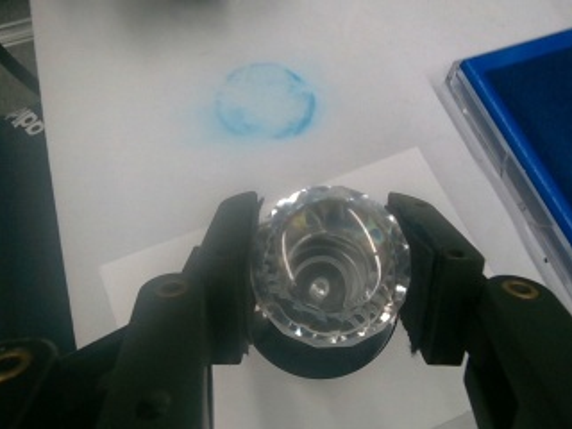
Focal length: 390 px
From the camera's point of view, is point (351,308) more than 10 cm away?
Nope.

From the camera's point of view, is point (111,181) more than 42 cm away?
Nope.

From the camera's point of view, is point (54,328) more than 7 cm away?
Yep.

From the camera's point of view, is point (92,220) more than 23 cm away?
Nope.

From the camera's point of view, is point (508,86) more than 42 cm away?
Nope.

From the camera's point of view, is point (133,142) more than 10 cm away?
Yep.

